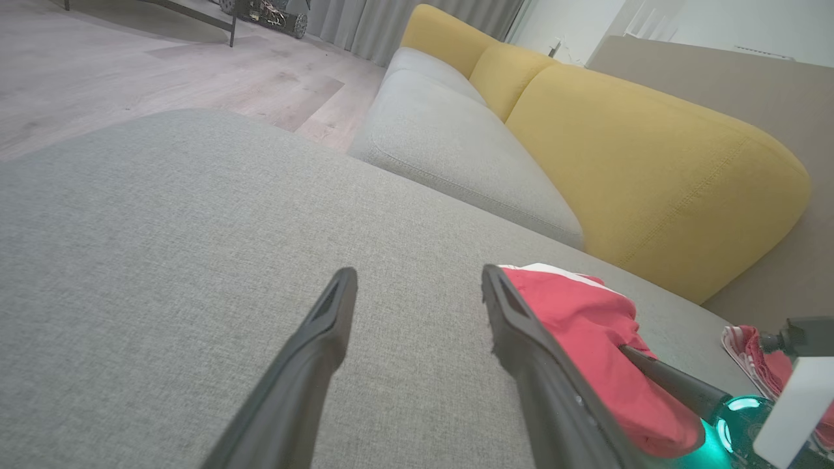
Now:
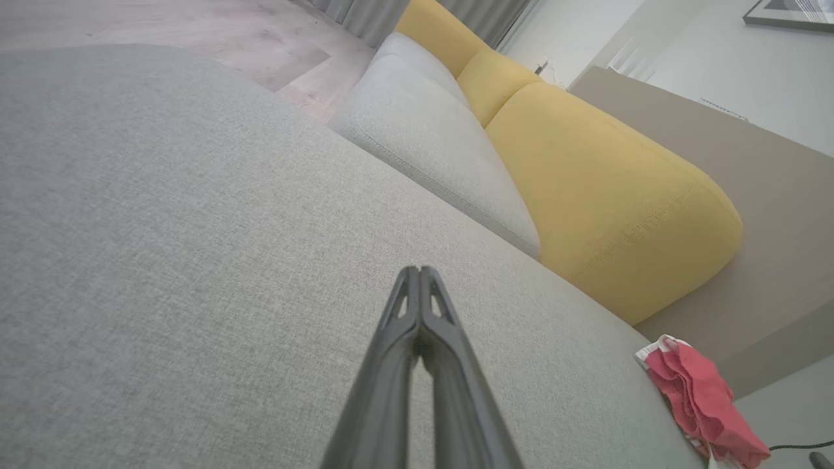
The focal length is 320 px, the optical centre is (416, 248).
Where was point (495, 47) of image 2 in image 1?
[503, 39]
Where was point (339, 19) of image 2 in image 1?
[347, 47]
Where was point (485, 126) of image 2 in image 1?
[504, 120]
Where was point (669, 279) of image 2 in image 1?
[734, 248]
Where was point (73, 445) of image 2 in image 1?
out of view
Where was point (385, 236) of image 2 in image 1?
[413, 254]
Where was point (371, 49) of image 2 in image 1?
[382, 69]
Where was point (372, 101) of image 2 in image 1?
[386, 120]
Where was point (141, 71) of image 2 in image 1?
[169, 138]
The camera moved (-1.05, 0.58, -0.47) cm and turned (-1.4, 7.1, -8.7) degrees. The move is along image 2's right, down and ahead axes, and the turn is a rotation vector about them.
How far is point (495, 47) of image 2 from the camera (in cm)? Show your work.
In image 1: (503, 39)
Lens distortion: small
With the camera's turn undone = (503, 39) rotated by (1.4, -7.1, 8.7) degrees = (493, 47)
Shift in x = 493 - 495 = -2 px, too small to triangulate
Estimated depth: about 331.5 cm
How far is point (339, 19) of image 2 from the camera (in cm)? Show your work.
In image 1: (347, 47)
Lens distortion: small
With the camera's turn undone = (347, 47) rotated by (1.4, -7.1, 8.7) degrees = (337, 18)
Shift in x = 337 - 339 = -2 px, too small to triangulate
Estimated depth: about 314.8 cm
